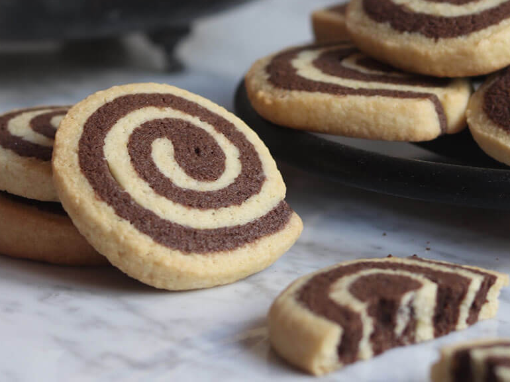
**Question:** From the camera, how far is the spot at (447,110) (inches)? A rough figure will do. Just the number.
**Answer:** 13

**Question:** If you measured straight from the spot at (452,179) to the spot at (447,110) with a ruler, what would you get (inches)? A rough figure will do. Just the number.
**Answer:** 1

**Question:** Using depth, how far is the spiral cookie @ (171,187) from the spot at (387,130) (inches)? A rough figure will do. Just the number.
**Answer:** 2

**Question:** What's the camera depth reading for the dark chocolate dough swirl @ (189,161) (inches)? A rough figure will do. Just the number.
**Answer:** 12

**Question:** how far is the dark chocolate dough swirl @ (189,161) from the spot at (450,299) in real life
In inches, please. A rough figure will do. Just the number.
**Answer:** 3

